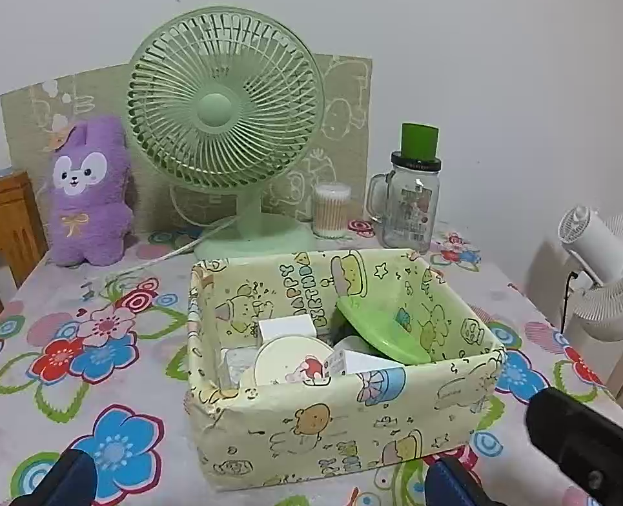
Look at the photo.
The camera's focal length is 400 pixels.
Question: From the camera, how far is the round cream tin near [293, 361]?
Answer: around 27.2 cm

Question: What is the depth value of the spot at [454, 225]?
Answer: around 75.4 cm

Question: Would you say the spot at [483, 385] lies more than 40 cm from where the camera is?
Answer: no

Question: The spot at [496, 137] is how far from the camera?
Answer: around 69.2 cm

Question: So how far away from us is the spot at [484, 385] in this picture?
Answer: around 23.1 cm

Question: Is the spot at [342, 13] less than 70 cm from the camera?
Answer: yes

